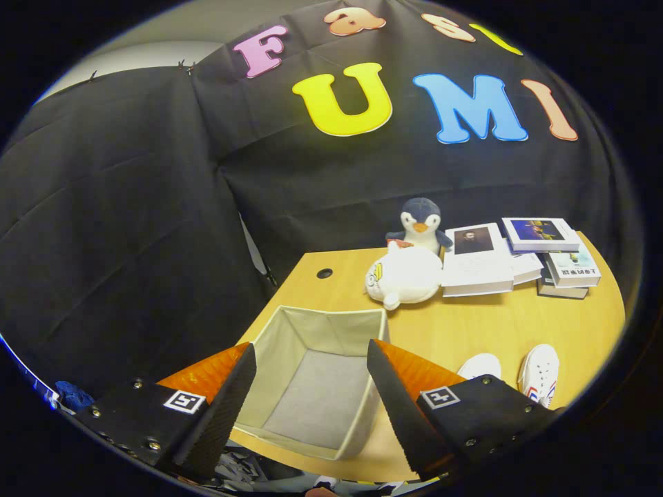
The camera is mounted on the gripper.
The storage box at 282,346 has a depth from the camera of 36.3cm.
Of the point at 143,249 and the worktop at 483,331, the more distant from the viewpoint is the point at 143,249.
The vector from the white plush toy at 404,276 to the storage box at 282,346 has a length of 29.5cm.
